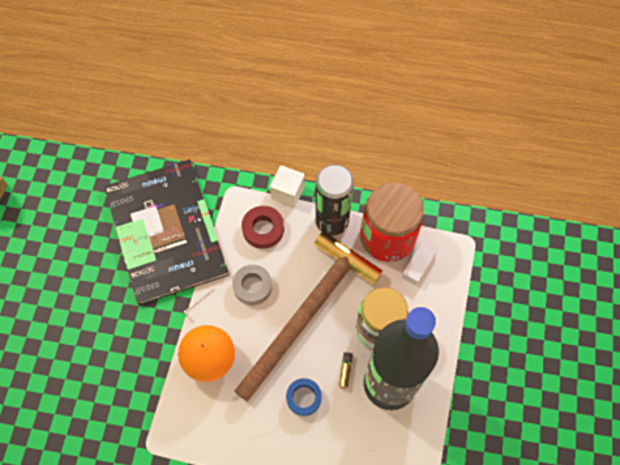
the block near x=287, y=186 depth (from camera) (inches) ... 42.1
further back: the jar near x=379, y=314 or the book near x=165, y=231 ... book
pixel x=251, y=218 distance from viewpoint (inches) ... 42.1
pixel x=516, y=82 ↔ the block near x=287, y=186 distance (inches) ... 45.8
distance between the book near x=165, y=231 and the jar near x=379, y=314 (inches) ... 14.2
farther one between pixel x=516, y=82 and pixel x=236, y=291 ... pixel x=516, y=82
